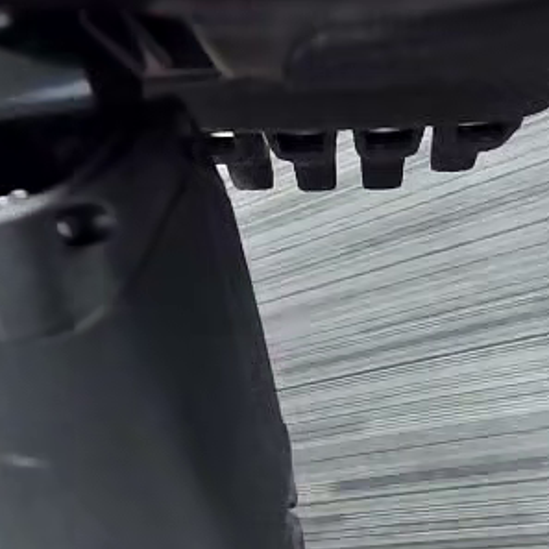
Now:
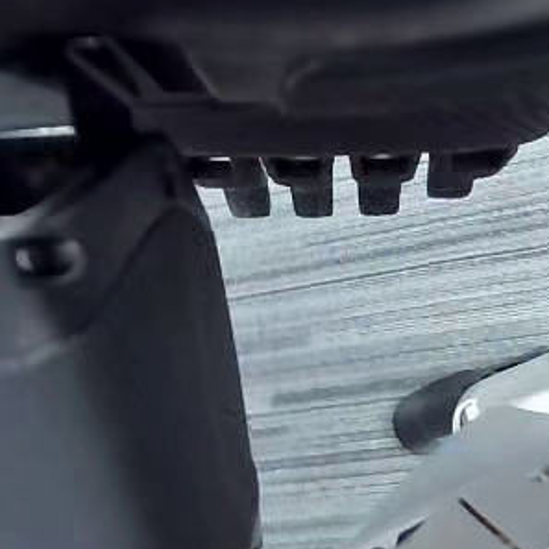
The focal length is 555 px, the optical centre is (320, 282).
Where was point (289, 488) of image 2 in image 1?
out of view
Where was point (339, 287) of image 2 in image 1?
[388, 373]
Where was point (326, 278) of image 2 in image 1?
[375, 363]
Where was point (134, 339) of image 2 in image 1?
on the gripper
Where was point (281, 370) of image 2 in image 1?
[339, 456]
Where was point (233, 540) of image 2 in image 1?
on the gripper
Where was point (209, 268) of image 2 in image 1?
on the gripper
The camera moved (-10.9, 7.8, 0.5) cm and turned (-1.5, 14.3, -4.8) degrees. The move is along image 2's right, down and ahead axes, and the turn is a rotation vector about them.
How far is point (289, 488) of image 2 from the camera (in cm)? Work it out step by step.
In image 1: out of view, so can't triangulate
Depth by eye ≈ 60.1 cm
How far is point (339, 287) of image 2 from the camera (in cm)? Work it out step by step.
In image 1: (388, 373)
Lens distortion: small
With the camera's turn undone = (388, 373) rotated by (1.5, -14.3, 4.8) degrees = (242, 358)
Parallax in x = 242 − 339 = -97 px
Pixels from centre = 242 − 320 = -78 px
Depth = (focal length × move right − pixels from centre × move ahead) / parallax = (555 × (-10.9) − (-78) × 0.5) / (-97) = (-6049.5 − (-39)) / (-97) = -6010.5 / (-97) = 62.0 cm
